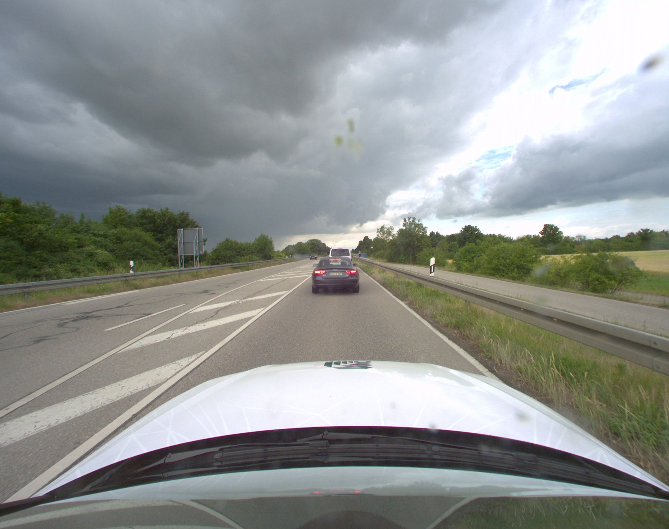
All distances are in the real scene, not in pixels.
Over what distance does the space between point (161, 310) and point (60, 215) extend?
84.9 feet

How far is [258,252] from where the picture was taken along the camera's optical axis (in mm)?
50570

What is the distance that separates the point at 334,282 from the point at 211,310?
159 inches

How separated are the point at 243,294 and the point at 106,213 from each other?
31114 millimetres

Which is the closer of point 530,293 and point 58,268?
point 530,293

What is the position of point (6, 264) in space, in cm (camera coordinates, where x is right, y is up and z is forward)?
(-1854, 6, 1688)

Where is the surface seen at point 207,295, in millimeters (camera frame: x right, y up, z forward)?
(-4737, -1133, 10948)

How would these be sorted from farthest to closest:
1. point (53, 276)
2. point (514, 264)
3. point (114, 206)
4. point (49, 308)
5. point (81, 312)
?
point (114, 206) > point (53, 276) > point (514, 264) > point (49, 308) > point (81, 312)

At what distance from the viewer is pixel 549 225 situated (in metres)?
77.3

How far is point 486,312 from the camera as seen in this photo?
6624 mm

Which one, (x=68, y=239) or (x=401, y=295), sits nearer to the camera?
(x=401, y=295)

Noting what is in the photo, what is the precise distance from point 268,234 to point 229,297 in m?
41.8

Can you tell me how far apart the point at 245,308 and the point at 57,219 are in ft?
89.9

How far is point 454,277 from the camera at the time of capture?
17170mm

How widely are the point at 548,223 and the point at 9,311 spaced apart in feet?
321

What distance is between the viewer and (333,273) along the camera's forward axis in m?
10.4

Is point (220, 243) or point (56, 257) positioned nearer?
point (56, 257)

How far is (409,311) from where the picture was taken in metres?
7.27

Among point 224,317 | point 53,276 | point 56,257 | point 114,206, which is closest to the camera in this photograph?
point 224,317

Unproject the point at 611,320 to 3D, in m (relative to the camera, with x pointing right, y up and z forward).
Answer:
(5.95, -1.18, 5.99)

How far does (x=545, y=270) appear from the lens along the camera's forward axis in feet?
45.2

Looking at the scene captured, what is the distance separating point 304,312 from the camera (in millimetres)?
7574

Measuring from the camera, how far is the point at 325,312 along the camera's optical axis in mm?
7501
